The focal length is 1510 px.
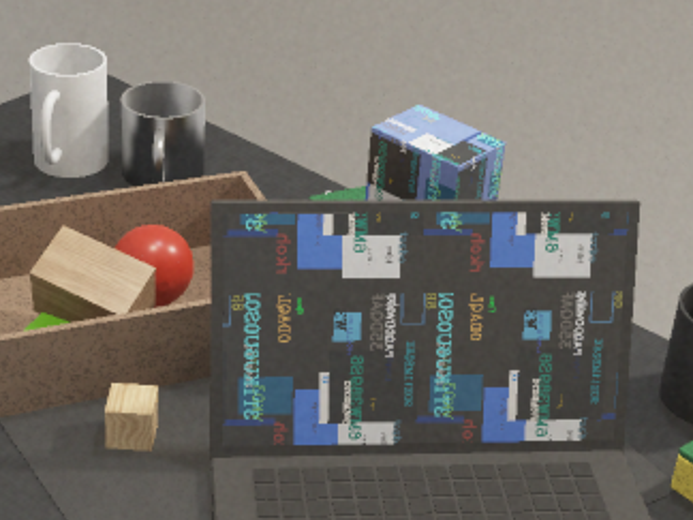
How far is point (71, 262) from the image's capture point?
1240mm

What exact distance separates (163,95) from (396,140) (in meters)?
0.399

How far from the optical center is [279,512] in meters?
1.111

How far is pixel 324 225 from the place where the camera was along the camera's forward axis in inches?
44.54

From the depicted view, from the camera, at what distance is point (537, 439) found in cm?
119.1

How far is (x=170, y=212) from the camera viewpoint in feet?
4.586

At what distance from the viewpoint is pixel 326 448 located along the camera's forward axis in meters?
1.170

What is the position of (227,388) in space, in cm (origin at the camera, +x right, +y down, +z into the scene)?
(-9.1, 9.8, 114.9)

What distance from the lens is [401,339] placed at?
115.9 centimetres

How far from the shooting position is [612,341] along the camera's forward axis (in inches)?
46.53

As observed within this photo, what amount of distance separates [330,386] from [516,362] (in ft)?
0.479

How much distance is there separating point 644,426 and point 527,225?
220mm

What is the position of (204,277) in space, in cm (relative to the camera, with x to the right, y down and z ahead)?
(-13.1, 1.6, 138.8)
